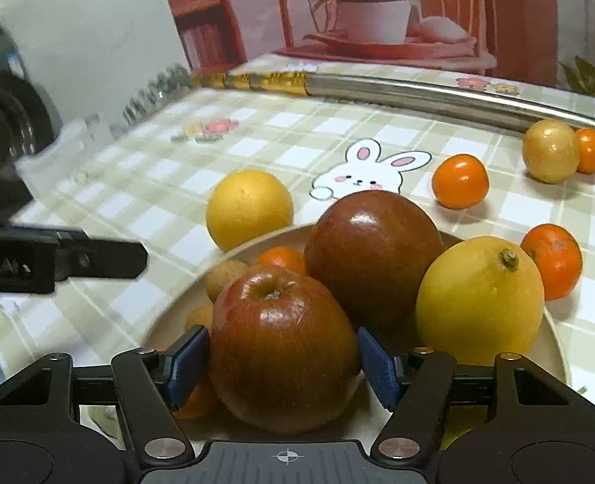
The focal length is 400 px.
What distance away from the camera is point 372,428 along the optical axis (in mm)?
147

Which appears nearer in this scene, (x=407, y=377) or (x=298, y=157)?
(x=407, y=377)

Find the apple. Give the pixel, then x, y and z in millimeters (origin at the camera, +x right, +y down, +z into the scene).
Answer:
[283,348], at (-4, 31, 114)

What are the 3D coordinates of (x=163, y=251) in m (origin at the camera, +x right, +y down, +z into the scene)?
(-0.099, 0.007, 0.281)

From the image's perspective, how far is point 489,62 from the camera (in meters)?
0.57

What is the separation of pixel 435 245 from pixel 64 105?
1.56 metres

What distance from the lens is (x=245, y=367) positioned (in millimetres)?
115

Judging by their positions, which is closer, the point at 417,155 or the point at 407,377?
the point at 407,377

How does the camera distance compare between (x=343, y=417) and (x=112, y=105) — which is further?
(x=112, y=105)

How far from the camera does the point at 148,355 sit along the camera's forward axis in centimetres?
9.5

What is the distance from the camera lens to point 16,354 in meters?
0.23

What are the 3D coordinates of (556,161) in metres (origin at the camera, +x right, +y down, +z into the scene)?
(0.178, -0.054, 0.226)

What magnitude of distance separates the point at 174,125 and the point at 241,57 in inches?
17.57

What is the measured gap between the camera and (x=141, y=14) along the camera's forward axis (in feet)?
3.67

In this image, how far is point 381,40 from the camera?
645 mm

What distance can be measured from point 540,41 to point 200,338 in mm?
660

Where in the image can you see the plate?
(554,348)

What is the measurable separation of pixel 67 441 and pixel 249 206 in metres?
0.18

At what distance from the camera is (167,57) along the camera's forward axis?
121.2cm
